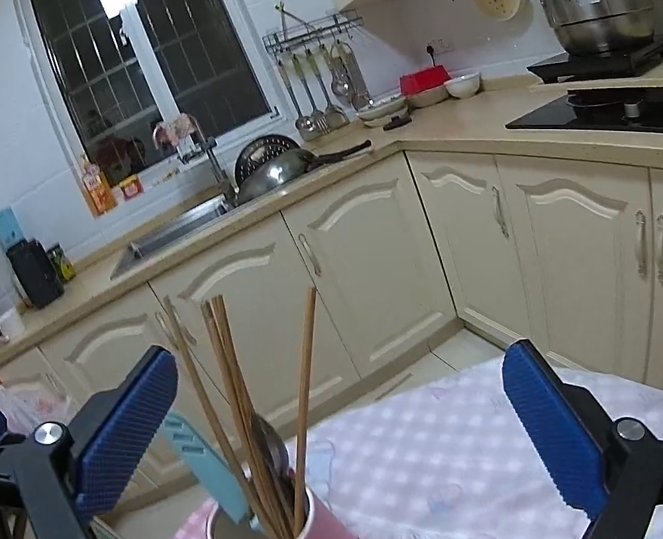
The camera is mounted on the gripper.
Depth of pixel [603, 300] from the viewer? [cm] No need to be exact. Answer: The depth is 76 centimetres.
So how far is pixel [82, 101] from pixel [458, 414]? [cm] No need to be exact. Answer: Looks like 177 centimetres.
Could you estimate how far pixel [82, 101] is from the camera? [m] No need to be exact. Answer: Close to 1.39 metres.
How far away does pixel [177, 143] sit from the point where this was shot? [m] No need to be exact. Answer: Pixel [177, 143] sits about 1.33 metres away.
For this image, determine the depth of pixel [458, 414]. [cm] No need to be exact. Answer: Roughly 37 centimetres from the viewpoint.
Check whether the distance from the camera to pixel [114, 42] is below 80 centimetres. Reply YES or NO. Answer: NO
